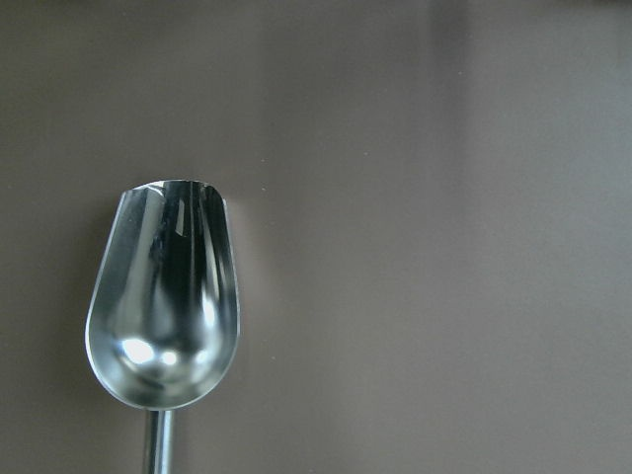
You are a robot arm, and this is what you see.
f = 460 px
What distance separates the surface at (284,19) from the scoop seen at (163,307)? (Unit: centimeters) Roughly 21.0 cm.
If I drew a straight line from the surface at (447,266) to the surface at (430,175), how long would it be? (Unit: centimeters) I get 6.3 cm.
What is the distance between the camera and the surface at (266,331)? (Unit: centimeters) Roughly 32.3 cm from the viewpoint.
